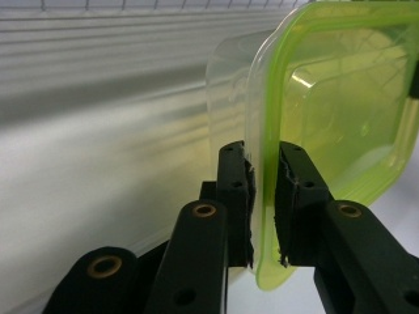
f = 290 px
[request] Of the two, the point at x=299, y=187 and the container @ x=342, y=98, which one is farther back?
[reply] the container @ x=342, y=98
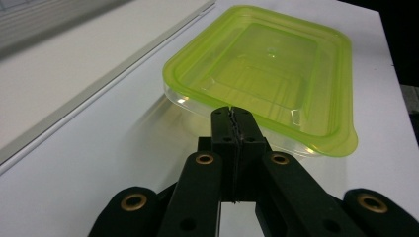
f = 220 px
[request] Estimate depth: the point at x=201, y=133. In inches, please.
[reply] roughly 6.4 in
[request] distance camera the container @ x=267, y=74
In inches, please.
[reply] roughly 8.4 in
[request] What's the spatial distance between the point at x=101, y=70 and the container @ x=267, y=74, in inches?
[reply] roughly 6.0 in
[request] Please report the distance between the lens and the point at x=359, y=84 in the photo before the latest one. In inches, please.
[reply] roughly 6.3 in
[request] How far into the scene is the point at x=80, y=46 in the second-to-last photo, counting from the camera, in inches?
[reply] roughly 7.0 in
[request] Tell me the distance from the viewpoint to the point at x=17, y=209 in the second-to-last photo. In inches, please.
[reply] roughly 4.8 in
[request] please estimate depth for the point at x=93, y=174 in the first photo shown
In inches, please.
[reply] roughly 5.5 in
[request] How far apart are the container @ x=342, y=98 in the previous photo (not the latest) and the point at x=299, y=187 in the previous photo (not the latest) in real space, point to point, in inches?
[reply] roughly 4.3 in
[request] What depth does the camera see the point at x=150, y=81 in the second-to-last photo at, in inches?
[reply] roughly 7.1 in
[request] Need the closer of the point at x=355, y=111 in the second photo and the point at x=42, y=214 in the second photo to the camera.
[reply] the point at x=42, y=214 in the second photo
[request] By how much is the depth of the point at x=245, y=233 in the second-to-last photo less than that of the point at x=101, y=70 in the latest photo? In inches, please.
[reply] 3.9 in
